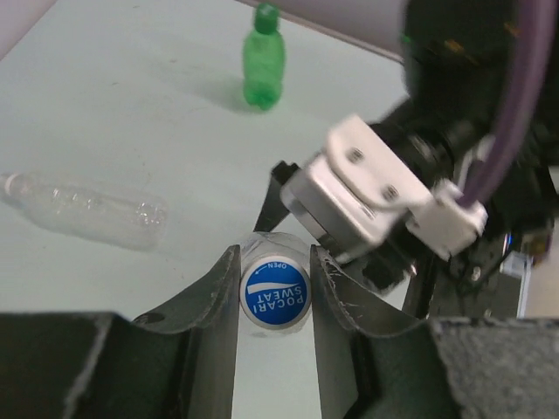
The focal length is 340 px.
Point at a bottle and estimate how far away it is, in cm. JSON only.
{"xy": [98, 211], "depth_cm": 46.2}
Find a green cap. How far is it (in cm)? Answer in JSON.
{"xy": [266, 13], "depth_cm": 39.3}
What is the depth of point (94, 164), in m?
0.485
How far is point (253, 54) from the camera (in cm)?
44.6
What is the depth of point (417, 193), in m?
0.139
